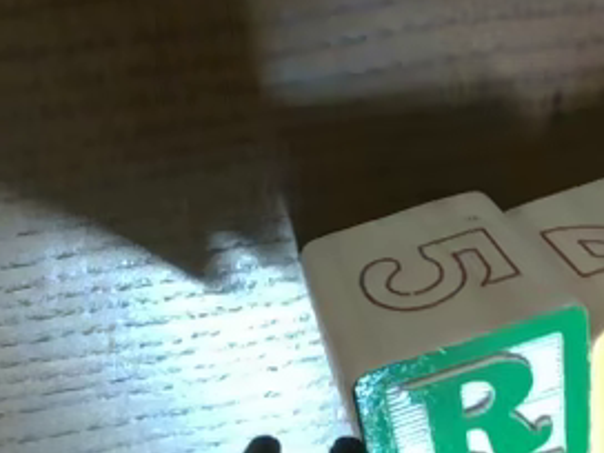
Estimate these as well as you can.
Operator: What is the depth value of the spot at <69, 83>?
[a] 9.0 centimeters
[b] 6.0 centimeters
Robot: a
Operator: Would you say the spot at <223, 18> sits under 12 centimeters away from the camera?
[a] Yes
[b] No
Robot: a
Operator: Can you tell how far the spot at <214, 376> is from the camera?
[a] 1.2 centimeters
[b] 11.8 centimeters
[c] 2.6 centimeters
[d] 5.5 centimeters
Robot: b
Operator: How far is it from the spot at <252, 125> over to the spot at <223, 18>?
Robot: 1.5 centimeters
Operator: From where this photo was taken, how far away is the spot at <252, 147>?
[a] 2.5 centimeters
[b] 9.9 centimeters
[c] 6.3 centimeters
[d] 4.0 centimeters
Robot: b
